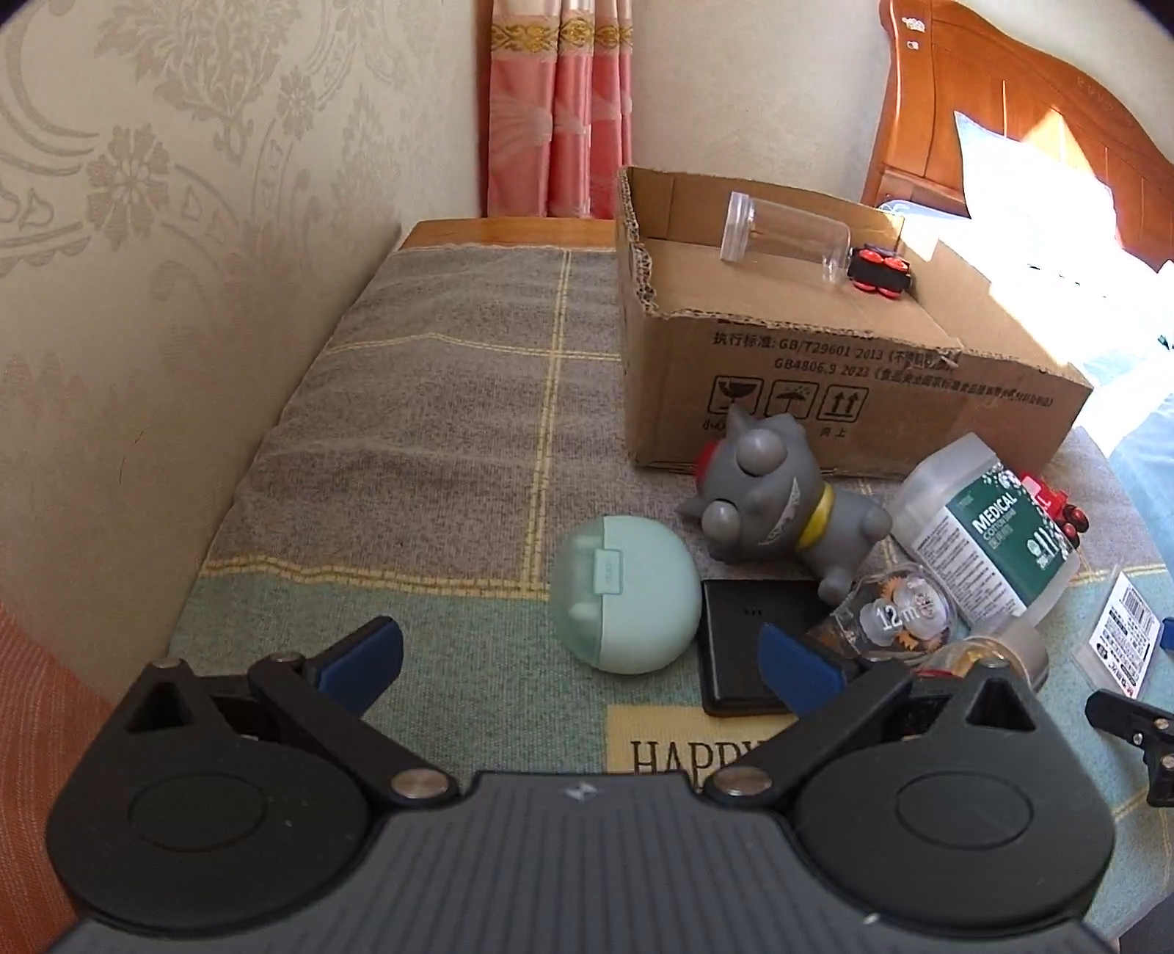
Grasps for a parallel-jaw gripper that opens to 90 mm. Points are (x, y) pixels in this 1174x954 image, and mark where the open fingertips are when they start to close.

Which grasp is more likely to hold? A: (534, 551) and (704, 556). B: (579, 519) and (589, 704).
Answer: B

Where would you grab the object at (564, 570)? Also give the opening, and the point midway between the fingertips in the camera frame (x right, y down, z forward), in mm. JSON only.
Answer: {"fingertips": [[521, 578], [725, 625]], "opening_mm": 75, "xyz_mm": [15, 39, 191]}

